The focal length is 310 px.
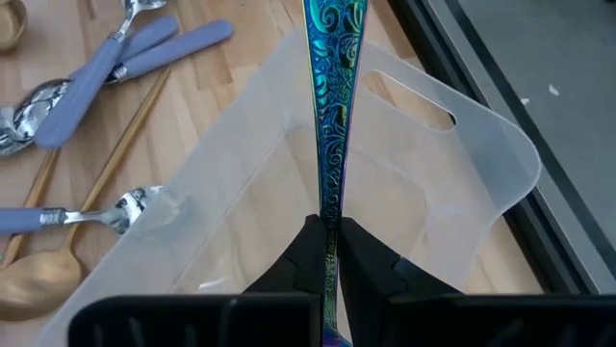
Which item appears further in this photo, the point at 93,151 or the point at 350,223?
the point at 93,151

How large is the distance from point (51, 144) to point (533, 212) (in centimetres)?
30.7

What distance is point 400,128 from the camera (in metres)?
0.240

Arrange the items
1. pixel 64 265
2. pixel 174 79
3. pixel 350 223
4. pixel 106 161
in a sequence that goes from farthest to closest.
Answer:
1. pixel 174 79
2. pixel 106 161
3. pixel 64 265
4. pixel 350 223

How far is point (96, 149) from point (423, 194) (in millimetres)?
226

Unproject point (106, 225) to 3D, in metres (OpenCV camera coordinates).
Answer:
(-0.122, 0.031, 0.188)

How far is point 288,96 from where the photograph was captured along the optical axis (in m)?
0.237

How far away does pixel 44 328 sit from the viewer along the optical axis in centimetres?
16.7

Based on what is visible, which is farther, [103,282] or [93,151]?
[93,151]

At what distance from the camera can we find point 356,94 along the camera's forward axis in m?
0.245

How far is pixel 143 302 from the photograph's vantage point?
35mm

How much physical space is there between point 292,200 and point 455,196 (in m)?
0.120

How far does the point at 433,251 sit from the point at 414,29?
0.601 ft

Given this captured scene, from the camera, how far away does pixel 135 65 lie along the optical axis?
0.219 m

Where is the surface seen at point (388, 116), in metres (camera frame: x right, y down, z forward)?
(0.063, -0.046, 0.243)

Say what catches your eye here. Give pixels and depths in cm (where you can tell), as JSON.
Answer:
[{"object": "iridescent spoon", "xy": [331, 115], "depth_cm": 8.8}, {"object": "clear tub", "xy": [481, 153]}]

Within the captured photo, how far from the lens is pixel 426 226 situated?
0.711 ft

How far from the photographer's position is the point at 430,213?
0.220 m
